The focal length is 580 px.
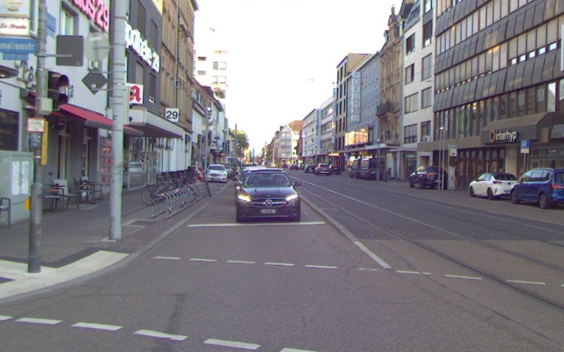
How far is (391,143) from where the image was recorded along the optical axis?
227 feet

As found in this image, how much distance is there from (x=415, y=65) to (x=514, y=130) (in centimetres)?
2796

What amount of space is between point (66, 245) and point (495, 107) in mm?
35147

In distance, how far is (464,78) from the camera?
152 ft

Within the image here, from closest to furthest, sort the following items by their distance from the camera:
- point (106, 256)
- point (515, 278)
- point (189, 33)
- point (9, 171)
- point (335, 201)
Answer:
point (515, 278)
point (106, 256)
point (9, 171)
point (335, 201)
point (189, 33)

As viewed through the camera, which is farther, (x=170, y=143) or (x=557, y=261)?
(x=170, y=143)

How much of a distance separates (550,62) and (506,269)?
27.3 metres

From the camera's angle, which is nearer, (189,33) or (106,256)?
(106,256)

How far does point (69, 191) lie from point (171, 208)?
4512mm

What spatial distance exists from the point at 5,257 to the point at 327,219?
8.29 metres

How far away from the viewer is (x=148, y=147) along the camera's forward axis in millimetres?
35021

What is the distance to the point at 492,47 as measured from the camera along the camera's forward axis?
40.6 meters

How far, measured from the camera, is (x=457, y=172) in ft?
157

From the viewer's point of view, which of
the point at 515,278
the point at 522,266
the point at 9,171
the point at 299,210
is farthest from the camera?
the point at 299,210

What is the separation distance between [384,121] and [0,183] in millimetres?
63802

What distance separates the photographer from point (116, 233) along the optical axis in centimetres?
1209

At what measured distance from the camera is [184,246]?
1133cm

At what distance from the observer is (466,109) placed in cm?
4508

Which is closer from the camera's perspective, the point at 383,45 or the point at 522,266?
the point at 522,266

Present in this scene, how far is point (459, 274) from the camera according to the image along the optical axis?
8445 millimetres

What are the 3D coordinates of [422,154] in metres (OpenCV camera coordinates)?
(14.46, -2.15, 58.91)

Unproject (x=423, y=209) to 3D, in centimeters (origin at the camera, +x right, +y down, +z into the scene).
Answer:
(489, 110, 1990)

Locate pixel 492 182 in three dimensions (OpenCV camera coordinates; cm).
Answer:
(1133, 33, 3090)
